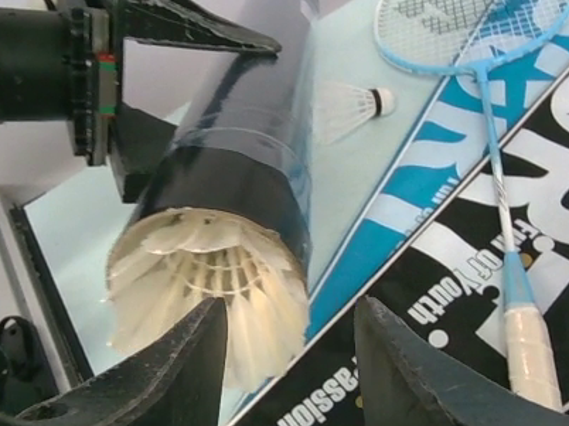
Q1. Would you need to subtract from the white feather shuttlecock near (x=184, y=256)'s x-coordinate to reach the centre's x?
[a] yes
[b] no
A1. [b]

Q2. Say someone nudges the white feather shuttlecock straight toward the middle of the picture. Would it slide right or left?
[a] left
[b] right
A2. [b]

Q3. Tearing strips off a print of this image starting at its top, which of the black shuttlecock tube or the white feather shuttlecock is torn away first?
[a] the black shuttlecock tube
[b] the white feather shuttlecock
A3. [a]

